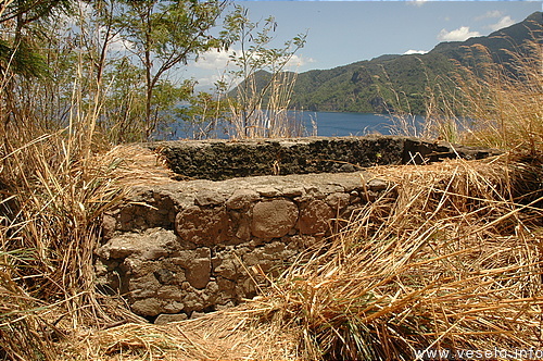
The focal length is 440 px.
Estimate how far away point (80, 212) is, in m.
2.755
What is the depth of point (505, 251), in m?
2.872
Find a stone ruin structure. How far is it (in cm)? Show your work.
Pixel: (239, 214)
Edges: (99, 276), (493, 152)
Size in the image = sqrt((493 - 99)^2 + (276 - 152)^2) = 413 px
Real size: about 282.6 cm
Distance from the camera = focal length * real size / size in the image = 440 * 282.6 / 413 = 301.1 cm
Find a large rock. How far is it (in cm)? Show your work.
Pixel: (203, 225)
Edges: (175, 224), (229, 226)
Size in the image = sqrt((229 - 175)^2 + (226 - 224)^2) = 54 px
Real size: about 35.9 cm
Distance from the camera = focal length * real size / size in the image = 440 * 35.9 / 54 = 292.5 cm
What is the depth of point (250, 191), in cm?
297.1
